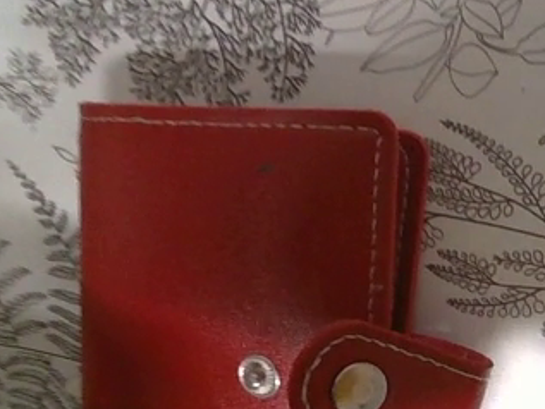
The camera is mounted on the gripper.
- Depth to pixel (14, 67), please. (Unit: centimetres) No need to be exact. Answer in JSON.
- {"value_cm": 17}
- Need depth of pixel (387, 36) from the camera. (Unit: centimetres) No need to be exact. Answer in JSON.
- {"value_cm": 13}
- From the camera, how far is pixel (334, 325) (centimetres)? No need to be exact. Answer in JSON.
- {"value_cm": 11}
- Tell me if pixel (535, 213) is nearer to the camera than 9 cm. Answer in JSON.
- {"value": false}
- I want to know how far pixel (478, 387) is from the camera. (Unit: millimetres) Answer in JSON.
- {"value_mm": 120}
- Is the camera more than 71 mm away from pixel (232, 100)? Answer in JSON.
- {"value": true}
